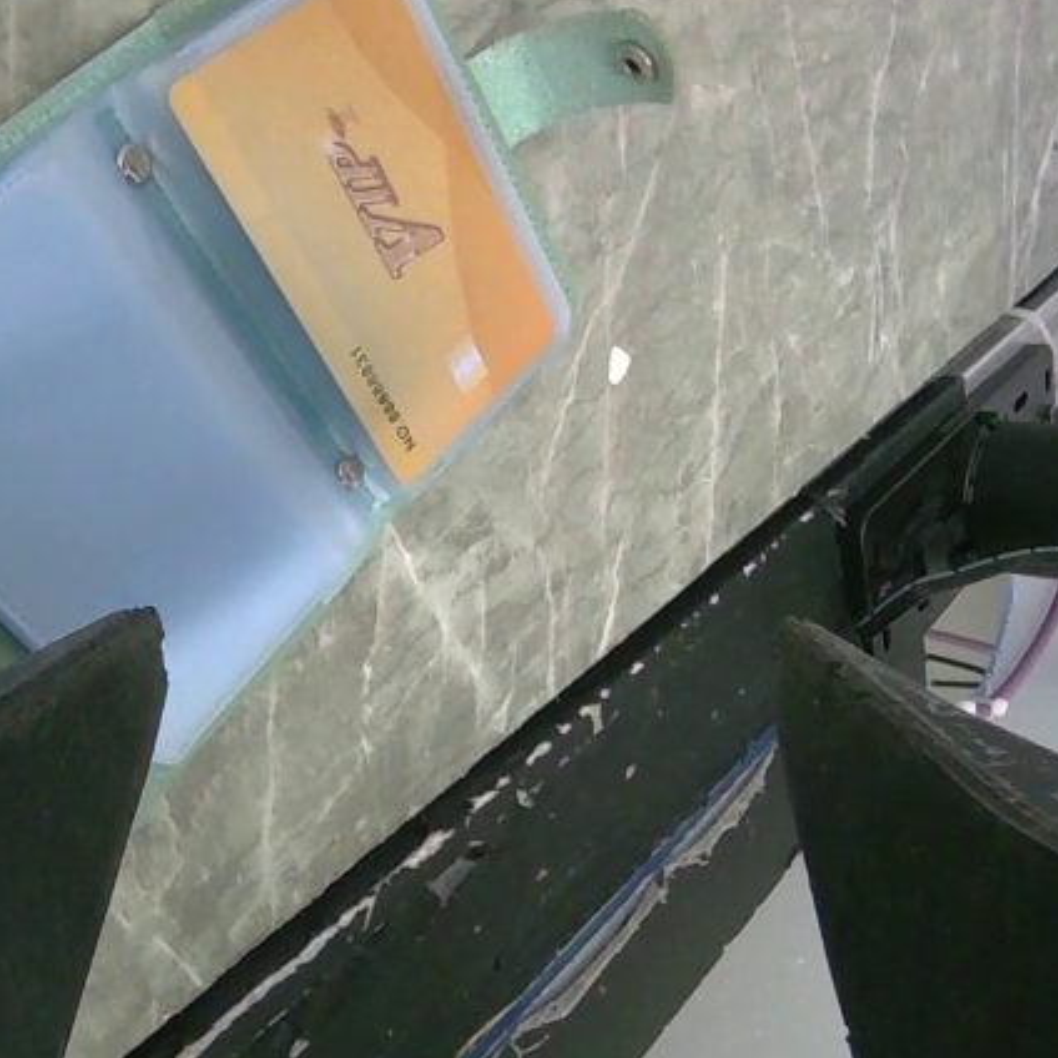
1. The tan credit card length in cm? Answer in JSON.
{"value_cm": 8.5}
